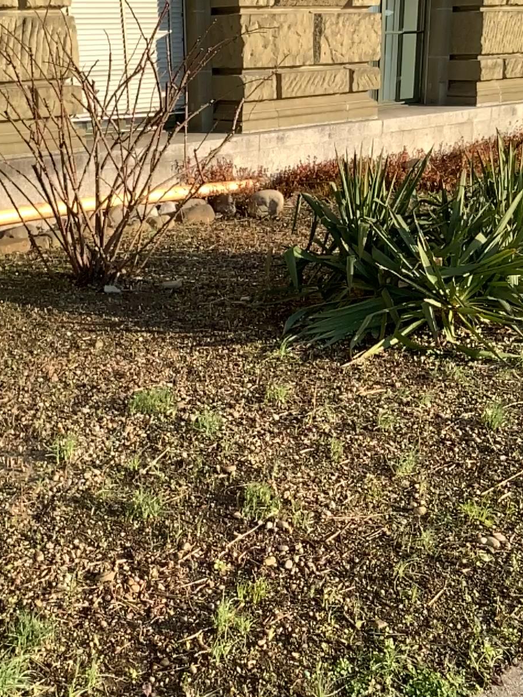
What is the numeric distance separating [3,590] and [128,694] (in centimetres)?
57

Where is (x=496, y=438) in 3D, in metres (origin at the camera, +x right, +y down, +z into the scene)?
(0.87, 0.34, 3.46)

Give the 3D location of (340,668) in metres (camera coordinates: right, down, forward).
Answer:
(0.19, 0.77, 2.20)

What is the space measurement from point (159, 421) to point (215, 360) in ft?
2.32

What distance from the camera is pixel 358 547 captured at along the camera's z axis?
2756 millimetres

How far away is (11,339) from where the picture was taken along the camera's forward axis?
175 inches

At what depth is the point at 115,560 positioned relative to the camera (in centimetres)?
264

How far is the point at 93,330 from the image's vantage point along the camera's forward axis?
15.1 feet

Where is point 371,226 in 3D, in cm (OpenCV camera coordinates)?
(57, -63, 487)

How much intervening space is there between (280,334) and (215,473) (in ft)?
4.88

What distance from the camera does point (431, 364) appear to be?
4.18m

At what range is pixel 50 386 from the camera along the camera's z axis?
3.88 meters

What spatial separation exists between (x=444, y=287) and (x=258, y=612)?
2594mm

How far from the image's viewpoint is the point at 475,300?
4696 mm

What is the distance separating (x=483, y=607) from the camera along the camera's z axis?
2474 mm

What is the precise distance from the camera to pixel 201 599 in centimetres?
247
